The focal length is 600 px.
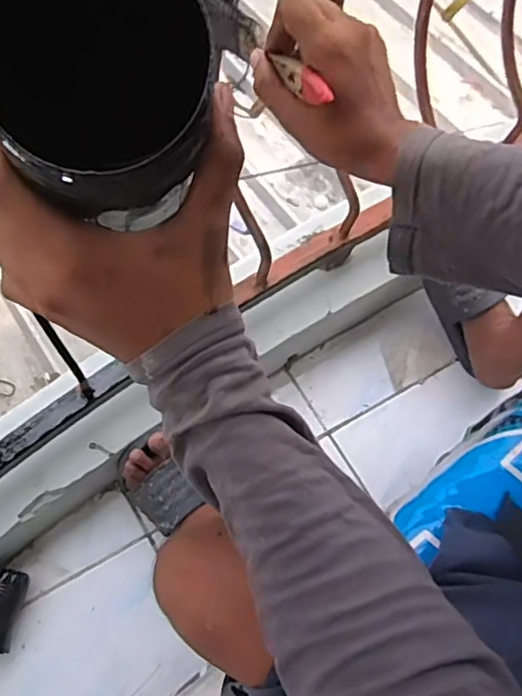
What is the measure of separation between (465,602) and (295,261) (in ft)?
1.686

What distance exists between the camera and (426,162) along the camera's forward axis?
0.449m

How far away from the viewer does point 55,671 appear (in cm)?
72.9

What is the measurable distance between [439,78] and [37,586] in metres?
2.423

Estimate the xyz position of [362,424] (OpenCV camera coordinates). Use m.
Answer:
(0.144, 0.114, 0.885)

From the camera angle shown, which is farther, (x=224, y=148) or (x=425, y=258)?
(x=425, y=258)

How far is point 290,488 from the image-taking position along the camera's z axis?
0.928 feet

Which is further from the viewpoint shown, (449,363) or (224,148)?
(449,363)

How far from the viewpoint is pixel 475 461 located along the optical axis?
560mm

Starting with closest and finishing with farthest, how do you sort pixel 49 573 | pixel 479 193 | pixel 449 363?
pixel 479 193, pixel 49 573, pixel 449 363

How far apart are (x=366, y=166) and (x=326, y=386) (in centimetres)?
48.8

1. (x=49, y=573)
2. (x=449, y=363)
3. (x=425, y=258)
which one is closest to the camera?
(x=425, y=258)

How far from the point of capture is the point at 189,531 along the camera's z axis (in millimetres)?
354

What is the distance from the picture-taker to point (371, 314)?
95.7cm

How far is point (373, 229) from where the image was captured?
2.641ft

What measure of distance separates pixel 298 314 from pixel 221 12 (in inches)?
15.94

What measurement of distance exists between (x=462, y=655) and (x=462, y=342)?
2.291 ft

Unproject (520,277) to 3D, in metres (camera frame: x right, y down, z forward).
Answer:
(0.177, -0.046, 0.446)

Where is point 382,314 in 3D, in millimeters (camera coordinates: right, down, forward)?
(183, -47, 965)

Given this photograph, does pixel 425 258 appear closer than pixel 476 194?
No

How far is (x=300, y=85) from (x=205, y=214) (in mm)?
226

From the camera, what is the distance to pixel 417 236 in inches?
18.81

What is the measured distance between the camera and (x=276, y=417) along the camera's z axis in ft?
0.975
